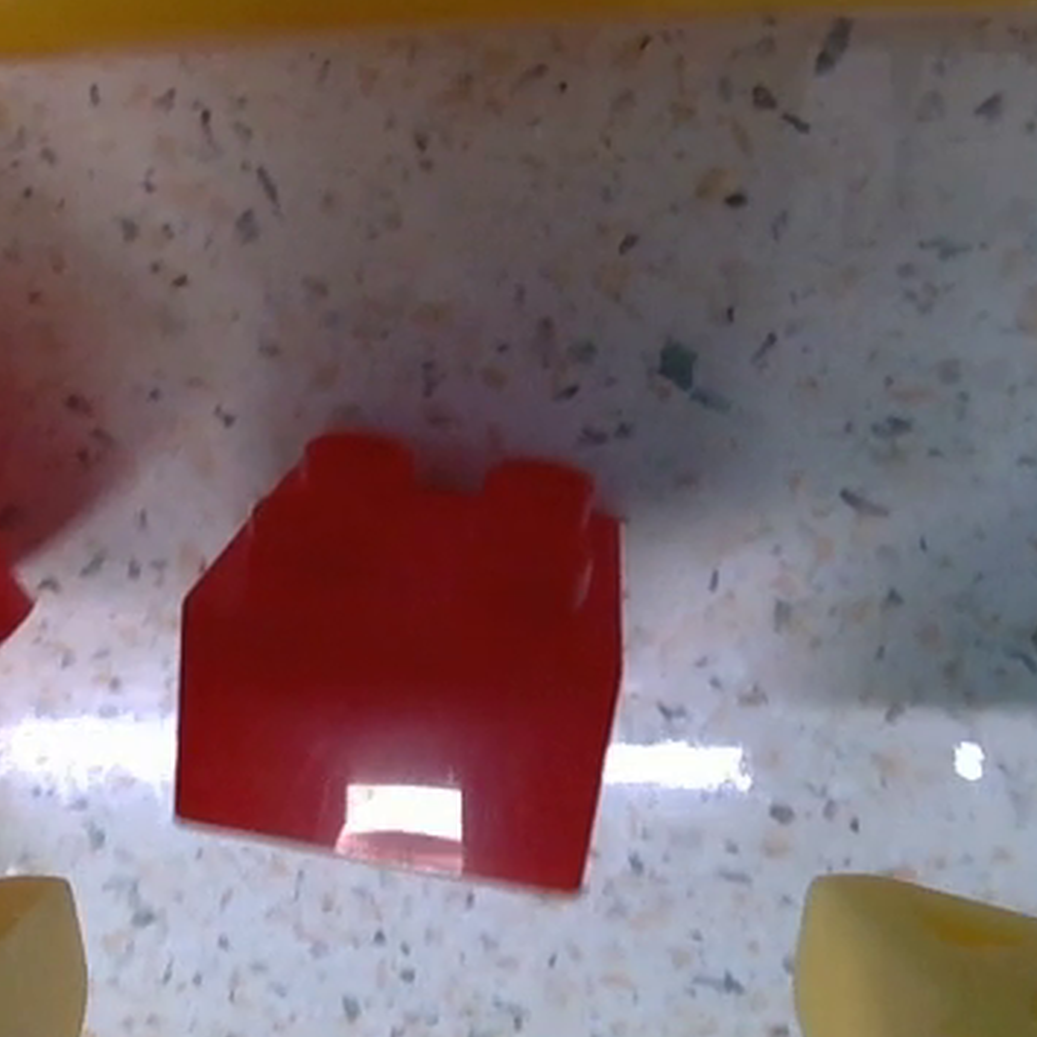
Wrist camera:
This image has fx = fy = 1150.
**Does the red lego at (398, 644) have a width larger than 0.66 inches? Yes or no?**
yes

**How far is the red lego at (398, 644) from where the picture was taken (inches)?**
3.4 inches

